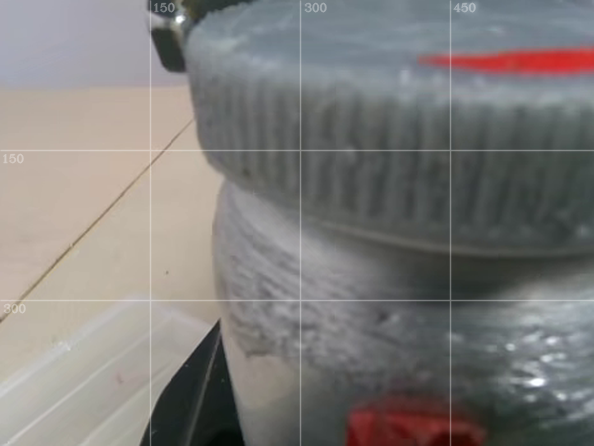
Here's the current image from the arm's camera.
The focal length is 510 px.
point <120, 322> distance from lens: 26 centimeters.
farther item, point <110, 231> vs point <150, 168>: Point <150, 168>.
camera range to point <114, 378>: 24 centimeters.
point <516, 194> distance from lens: 4 centimeters.
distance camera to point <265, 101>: 5 centimeters.
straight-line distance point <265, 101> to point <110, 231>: 34 centimeters.
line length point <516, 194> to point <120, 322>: 25 centimeters.
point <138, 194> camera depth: 41 centimeters.
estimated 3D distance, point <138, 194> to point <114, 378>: 20 centimeters.
